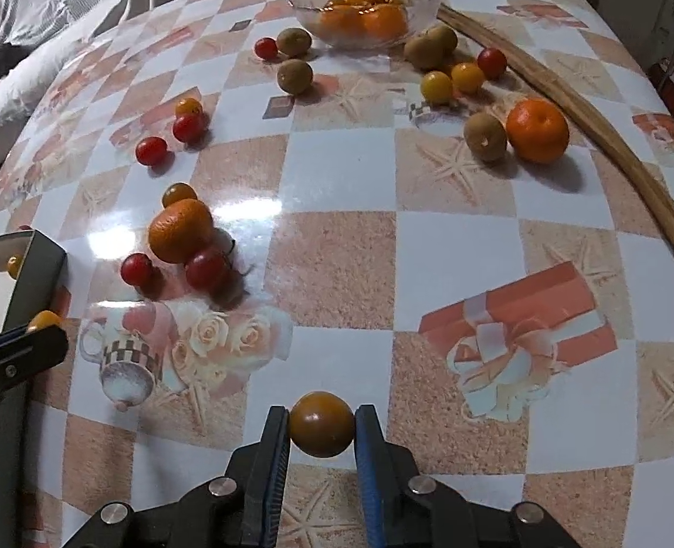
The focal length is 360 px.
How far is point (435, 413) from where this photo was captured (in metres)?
0.144

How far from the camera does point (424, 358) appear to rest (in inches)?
6.08

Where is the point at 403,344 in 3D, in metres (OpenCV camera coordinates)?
(0.030, 0.031, 0.158)

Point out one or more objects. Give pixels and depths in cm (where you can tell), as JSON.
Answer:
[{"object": "curved wooden stick", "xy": [622, 149]}, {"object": "round brownish-orange tomato", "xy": [322, 425], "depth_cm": 10.5}]

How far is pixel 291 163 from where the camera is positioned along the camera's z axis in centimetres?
21.1

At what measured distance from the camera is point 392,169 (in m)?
0.198

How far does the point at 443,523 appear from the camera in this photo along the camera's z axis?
56 millimetres

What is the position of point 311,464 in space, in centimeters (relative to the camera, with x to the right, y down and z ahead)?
(-1.1, 8.3, 14.3)

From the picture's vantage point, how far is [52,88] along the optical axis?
0.388 meters

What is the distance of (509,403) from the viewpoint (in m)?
0.140

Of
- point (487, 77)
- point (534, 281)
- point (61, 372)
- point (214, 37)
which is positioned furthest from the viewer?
point (214, 37)

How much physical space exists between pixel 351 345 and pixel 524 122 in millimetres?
154

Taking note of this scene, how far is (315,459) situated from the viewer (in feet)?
0.470

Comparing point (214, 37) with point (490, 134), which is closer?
point (490, 134)

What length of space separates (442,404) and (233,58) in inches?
12.62

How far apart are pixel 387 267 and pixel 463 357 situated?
0.056m

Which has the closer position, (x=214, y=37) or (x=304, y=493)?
(x=304, y=493)
